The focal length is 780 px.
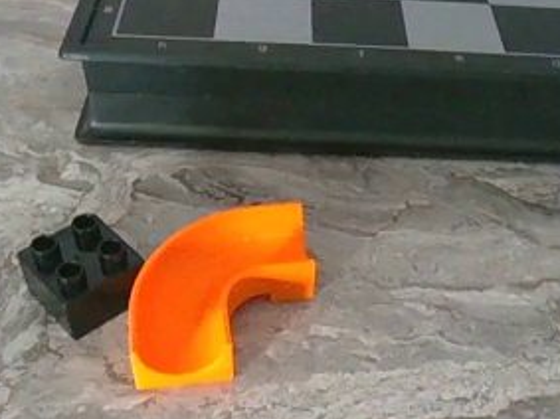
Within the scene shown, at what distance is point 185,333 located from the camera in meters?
0.25

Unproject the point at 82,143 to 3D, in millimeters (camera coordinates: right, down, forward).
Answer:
(-84, -28, 338)

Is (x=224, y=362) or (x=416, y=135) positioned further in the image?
(x=416, y=135)

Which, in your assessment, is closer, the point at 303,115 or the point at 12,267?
the point at 12,267

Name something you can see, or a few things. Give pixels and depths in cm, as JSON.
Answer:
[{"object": "black brick", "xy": [80, 275], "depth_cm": 25.3}, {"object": "chessboard", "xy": [452, 14], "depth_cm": 34.7}]

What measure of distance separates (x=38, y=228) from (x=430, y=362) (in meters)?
0.16

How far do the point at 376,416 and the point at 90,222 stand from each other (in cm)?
12.0

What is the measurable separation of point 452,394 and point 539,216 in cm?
10.0

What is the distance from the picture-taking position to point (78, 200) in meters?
0.31

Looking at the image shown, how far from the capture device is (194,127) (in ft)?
1.10

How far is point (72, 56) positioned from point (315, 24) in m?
0.10

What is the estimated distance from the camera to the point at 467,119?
0.33 metres

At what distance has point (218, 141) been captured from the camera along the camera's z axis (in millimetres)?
335

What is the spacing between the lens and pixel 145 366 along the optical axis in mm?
238

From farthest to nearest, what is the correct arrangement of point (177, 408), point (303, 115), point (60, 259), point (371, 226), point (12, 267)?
point (303, 115), point (371, 226), point (12, 267), point (60, 259), point (177, 408)

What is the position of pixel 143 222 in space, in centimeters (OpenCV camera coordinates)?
(-5.3, 0.5, 30.4)

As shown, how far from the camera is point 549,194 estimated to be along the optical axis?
32.4 centimetres

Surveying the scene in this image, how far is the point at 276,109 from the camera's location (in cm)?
32.8
